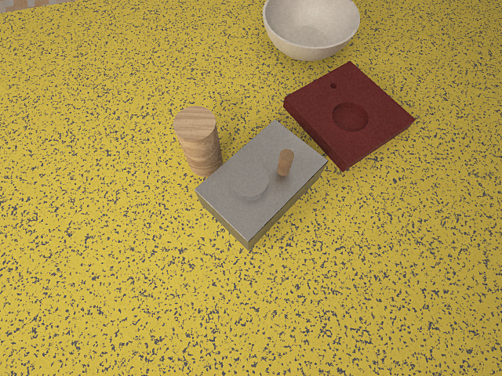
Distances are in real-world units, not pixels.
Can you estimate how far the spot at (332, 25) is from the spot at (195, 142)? 273 mm.
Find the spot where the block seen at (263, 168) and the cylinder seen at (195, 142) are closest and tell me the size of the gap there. 15 mm.
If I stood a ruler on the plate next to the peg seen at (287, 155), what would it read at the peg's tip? 27 mm.
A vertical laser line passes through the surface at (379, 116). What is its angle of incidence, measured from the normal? 0 deg.
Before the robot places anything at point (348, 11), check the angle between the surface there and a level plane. 74 deg.
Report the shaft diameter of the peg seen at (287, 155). 12 mm.
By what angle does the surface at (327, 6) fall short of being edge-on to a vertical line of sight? 28 deg.
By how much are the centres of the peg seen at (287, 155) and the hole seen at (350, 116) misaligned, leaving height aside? 112 mm.
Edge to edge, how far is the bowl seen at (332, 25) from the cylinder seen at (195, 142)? 140 mm.
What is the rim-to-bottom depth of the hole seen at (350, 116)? 9 mm.
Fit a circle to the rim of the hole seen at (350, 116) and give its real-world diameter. 40 mm.
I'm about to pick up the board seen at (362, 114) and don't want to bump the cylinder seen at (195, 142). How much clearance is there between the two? 96 mm.
